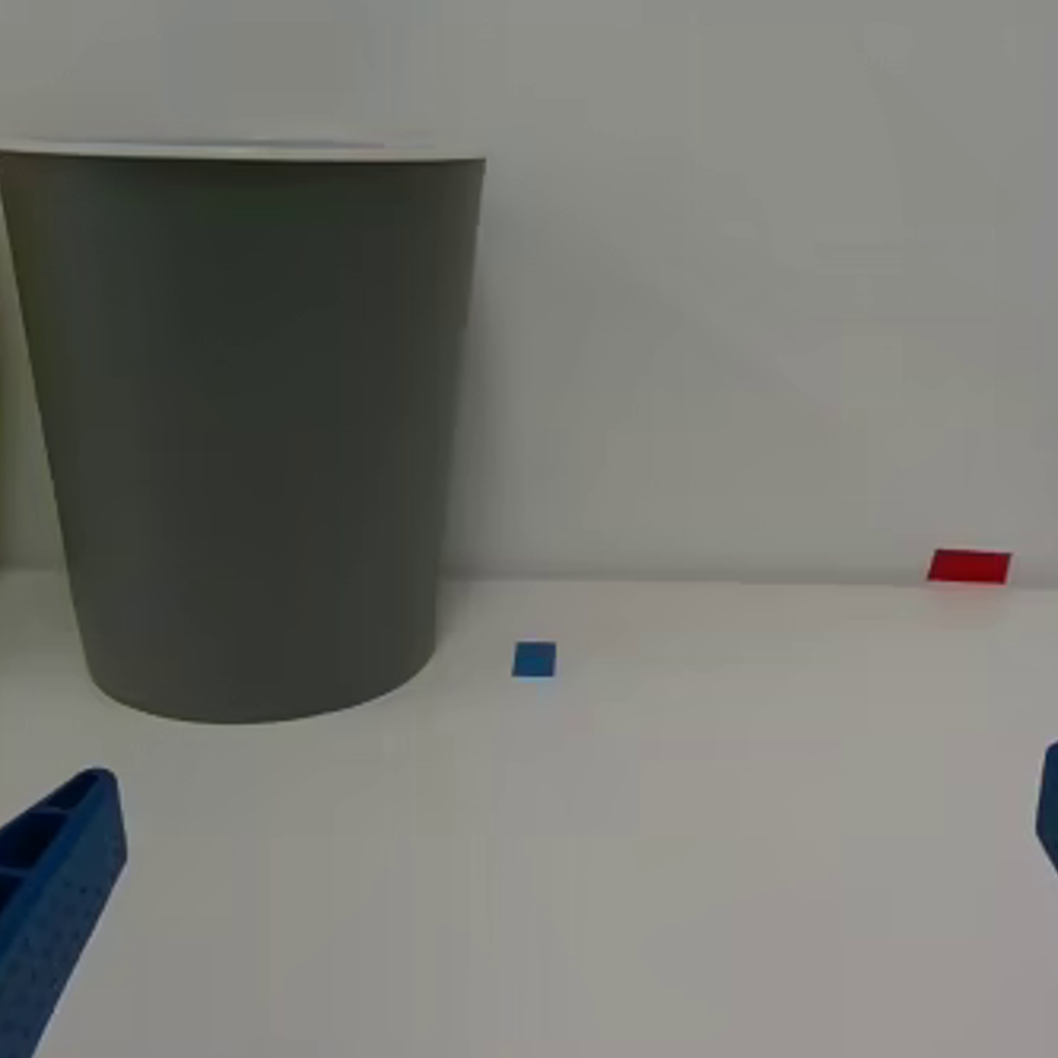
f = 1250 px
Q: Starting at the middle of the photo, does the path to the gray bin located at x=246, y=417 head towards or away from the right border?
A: Away from
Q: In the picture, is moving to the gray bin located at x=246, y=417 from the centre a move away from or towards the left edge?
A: Towards
